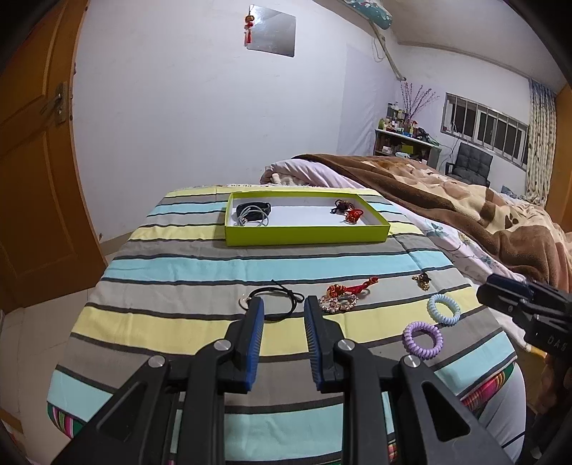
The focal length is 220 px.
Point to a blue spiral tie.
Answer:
(444, 308)

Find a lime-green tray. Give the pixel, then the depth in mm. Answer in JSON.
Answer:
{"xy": [307, 238], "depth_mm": 337}

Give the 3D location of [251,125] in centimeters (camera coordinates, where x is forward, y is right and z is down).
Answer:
(131.2, -20.8, -80.9)

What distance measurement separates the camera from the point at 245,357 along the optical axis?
0.236 feet

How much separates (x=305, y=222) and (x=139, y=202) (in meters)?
1.16

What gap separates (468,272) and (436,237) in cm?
15.1

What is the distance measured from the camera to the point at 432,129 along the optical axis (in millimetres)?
1900

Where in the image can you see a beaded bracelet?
(337, 302)

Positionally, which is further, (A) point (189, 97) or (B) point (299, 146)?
(B) point (299, 146)

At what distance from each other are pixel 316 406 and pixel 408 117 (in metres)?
2.99

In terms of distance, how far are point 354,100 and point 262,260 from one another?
216.3cm

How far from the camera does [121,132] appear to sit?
0.84m

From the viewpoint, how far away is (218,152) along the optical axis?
1.28 meters

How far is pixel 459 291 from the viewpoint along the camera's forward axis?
259 mm

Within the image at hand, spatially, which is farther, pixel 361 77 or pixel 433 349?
pixel 361 77

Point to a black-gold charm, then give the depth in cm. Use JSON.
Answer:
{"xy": [424, 280], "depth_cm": 27.7}

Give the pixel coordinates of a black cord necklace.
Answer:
(277, 302)

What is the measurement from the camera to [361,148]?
2138mm

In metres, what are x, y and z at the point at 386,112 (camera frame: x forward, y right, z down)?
(2.118, 1.280, -1.643)

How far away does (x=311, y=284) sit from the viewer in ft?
0.89

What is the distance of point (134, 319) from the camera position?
19.7 centimetres

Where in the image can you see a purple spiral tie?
(423, 339)

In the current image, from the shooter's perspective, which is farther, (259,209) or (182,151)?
(182,151)
